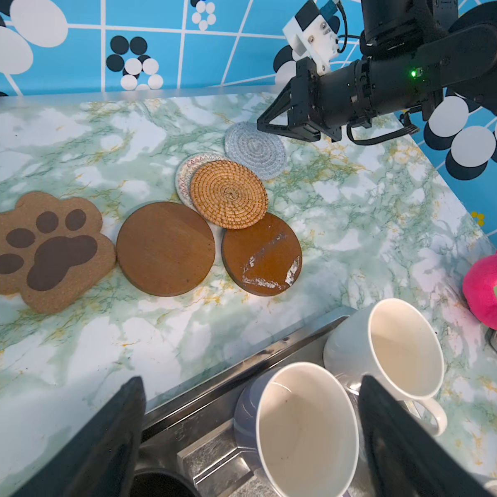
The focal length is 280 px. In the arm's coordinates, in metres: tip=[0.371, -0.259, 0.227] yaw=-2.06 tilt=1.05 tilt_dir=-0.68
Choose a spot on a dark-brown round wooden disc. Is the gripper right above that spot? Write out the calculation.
Dark-brown round wooden disc: at (166, 248)
Where the gripper would land: (179, 406)
Gap right in the image: about -0.033 m
Gap up in the image: about 0.145 m
Image right, in the arm's axes = (cos(yaw), sin(yaw)) = (cos(-2.06), sin(-2.06)) = (-0.470, -0.883)
Image up, in the arm's axes = (-sin(yaw), cos(yaw)) = (0.883, -0.470)
Move = gap right * image right + gap up * image up = -0.033 * (-0.470, -0.883) + 0.145 * (0.883, -0.470) = (0.144, -0.039) m
Target = tip + move = (0.371, -0.259) + (0.144, -0.039) = (0.515, -0.298) m
Distance to move = sqrt(0.144^2 + (-0.039)^2) = 0.149 m
Lined up (within 0.02 m)? 0.149 >= 0.02, so no
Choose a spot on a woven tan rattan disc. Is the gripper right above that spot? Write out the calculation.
Woven tan rattan disc: at (230, 193)
Where the gripper would land: (179, 406)
Gap right in the image: about 0.038 m
Gap up in the image: about 0.235 m
Image right, in the arm's axes = (cos(yaw), sin(yaw)) = (cos(-2.06), sin(-2.06)) = (-0.470, -0.883)
Image up, in the arm's axes = (-sin(yaw), cos(yaw)) = (0.883, -0.470)
Move = gap right * image right + gap up * image up = 0.038 * (-0.470, -0.883) + 0.235 * (0.883, -0.470) = (0.190, -0.144) m
Target = tip + move = (0.371, -0.259) + (0.190, -0.144) = (0.561, -0.403) m
Distance to move = sqrt(0.190^2 + (-0.144)^2) = 0.238 m
Lined up (within 0.02 m)? 0.238 >= 0.02, so no
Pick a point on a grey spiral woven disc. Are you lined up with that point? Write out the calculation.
Grey spiral woven disc: at (255, 149)
Where the gripper would land: (179, 406)
Gap right in the image: about 0.078 m
Gap up in the image: about 0.332 m
Image right, in the arm's axes = (cos(yaw), sin(yaw)) = (cos(-2.06), sin(-2.06)) = (-0.470, -0.883)
Image up, in the arm's axes = (-sin(yaw), cos(yaw)) = (0.883, -0.470)
Move = gap right * image right + gap up * image up = 0.078 * (-0.470, -0.883) + 0.332 * (0.883, -0.470) = (0.256, -0.225) m
Target = tip + move = (0.371, -0.259) + (0.256, -0.225) = (0.627, -0.484) m
Distance to move = sqrt(0.256^2 + (-0.225)^2) = 0.341 m
Lined up (within 0.02 m)? 0.341 >= 0.02, so no
